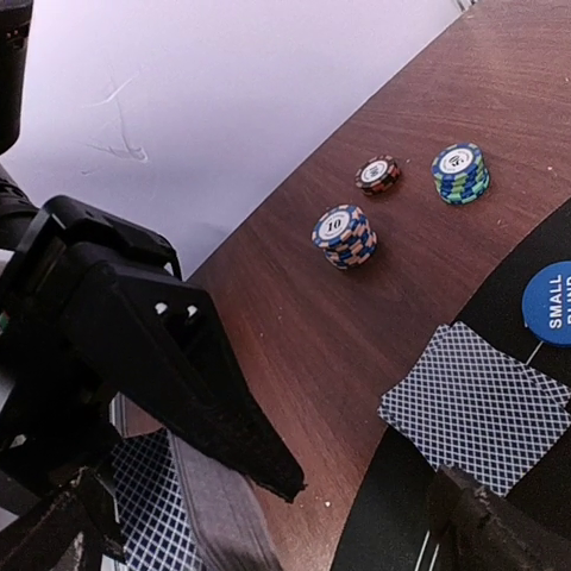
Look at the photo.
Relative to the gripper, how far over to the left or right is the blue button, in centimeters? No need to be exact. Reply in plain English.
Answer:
The lateral move that lines the hand up with the blue button is 15 centimeters to the right.
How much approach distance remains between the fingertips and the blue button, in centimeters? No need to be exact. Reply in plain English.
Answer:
Depth-wise, along the approach, the blue button lies in front of the fingers by 8 centimeters.
